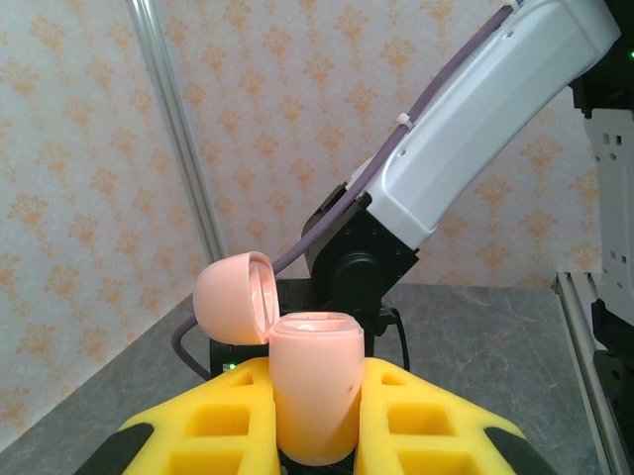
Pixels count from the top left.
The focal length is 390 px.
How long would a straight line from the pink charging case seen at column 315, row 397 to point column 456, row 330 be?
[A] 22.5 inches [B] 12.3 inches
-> [A]
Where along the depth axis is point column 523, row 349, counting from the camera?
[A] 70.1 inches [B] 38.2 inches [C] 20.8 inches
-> [C]
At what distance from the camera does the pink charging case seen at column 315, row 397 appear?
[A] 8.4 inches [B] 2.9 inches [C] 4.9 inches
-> [B]
